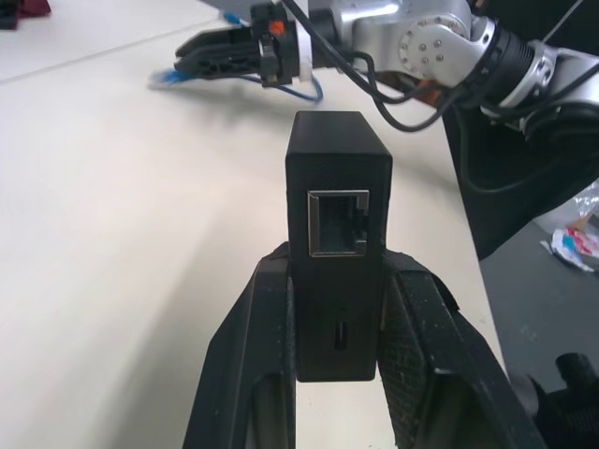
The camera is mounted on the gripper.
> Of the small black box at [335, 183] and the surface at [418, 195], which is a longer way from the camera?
The surface at [418, 195]
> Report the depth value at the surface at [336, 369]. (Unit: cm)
Approx. 8.9 centimeters
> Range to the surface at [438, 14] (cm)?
Approx. 27.6 centimeters
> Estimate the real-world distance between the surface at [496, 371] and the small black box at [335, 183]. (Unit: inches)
Approx. 1.7 inches
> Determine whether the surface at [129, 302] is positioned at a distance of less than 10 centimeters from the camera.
No
